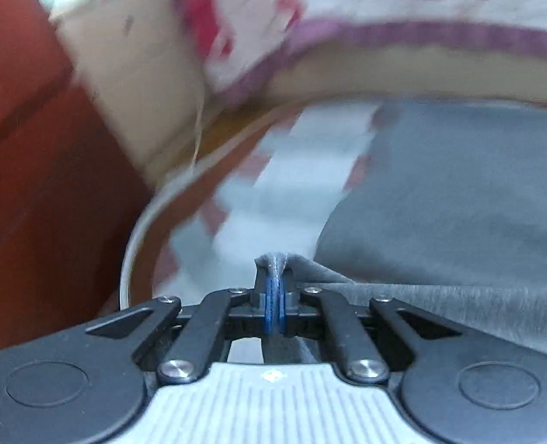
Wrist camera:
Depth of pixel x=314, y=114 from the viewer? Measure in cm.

52.7 centimetres

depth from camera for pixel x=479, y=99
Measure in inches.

15.9 inches

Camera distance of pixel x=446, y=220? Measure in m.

0.288 metres

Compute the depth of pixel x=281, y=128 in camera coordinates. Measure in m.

0.522 metres

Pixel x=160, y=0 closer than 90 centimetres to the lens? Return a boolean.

True

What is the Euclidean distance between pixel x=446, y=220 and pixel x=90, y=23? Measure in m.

0.584 metres

